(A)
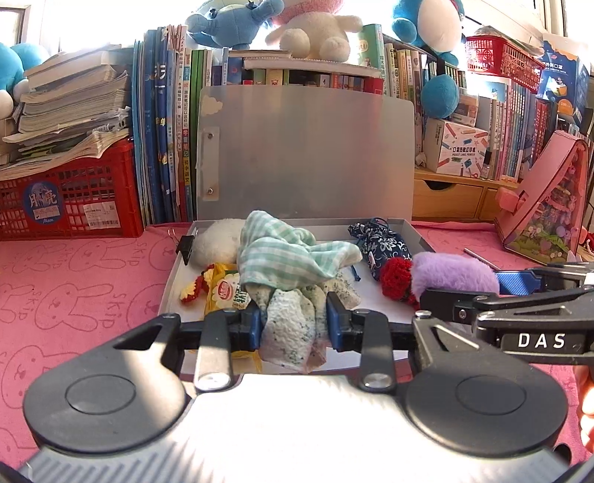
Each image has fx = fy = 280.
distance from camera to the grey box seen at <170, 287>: 23.8 cm
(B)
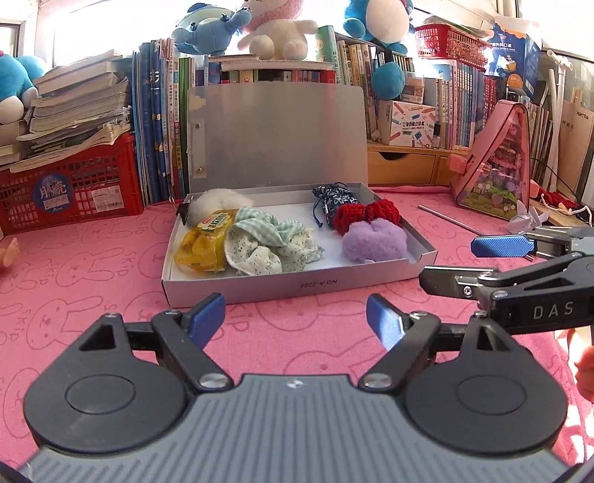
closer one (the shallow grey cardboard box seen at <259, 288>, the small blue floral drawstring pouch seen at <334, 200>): the shallow grey cardboard box
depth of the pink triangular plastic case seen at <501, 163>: 43.4 cm
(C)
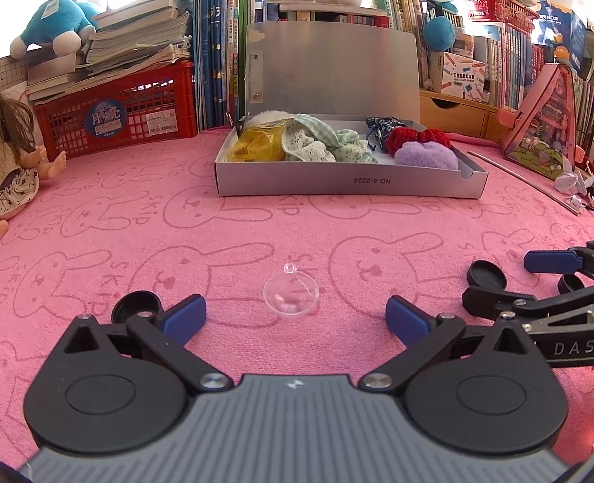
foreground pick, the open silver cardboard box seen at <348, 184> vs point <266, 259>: point <266, 259>
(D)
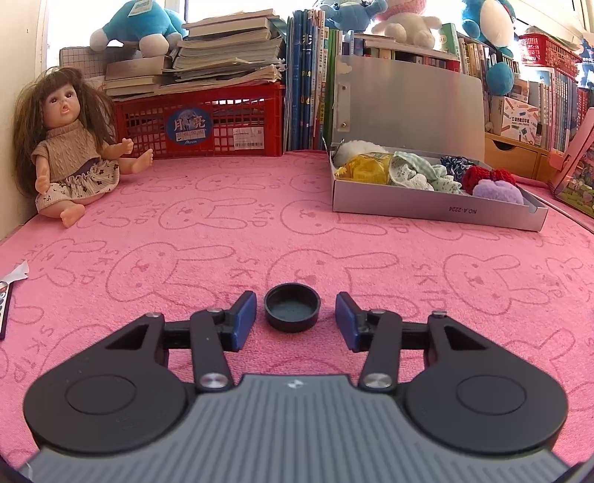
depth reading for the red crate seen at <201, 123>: 49.6 cm
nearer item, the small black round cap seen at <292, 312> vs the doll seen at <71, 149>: the small black round cap
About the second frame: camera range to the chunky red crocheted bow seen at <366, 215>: 36.0 cm
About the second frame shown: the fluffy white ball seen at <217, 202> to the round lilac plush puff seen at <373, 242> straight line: 21.8 cm
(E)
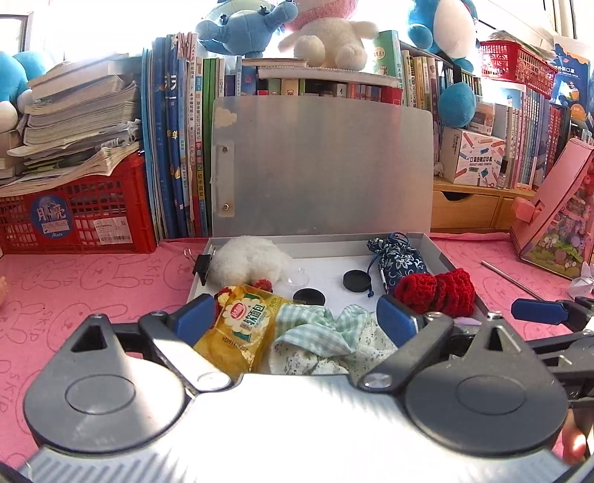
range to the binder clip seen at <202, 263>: 29.0 cm
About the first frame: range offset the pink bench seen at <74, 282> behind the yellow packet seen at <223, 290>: 5.0 cm
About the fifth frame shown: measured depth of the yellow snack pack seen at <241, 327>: 19.6 cm
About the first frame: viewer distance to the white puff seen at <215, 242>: 29.8 cm
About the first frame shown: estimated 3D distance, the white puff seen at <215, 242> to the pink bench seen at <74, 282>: 19.6 cm
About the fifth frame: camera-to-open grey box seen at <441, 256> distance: 32.7 cm
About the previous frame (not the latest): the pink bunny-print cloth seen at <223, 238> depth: 24.4 cm
